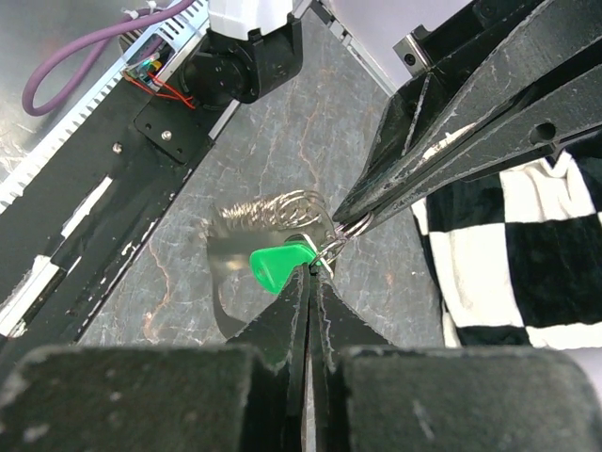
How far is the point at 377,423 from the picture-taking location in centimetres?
2.9

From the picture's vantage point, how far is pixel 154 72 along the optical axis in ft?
1.475

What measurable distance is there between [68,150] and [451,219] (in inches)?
21.10

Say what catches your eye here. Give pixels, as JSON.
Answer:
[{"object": "keyring", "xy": [282, 207]}, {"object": "green-headed key", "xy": [279, 264]}]

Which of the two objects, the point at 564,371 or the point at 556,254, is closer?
the point at 564,371

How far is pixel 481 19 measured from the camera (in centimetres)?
16.5

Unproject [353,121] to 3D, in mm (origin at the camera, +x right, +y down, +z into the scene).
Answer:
(81, -162, 626)

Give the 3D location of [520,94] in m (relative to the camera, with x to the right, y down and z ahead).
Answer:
(0.079, -0.047, 0.143)

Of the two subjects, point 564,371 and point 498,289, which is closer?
point 564,371

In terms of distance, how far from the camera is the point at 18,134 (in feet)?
1.239

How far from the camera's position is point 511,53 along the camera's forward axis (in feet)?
0.442

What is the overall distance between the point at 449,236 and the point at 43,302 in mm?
553

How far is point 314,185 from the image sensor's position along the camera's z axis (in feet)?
1.863

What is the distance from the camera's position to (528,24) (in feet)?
0.426

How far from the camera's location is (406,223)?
667mm

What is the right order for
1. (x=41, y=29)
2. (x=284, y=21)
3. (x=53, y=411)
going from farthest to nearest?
(x=41, y=29)
(x=284, y=21)
(x=53, y=411)

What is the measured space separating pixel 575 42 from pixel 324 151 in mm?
462

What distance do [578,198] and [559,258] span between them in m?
0.088
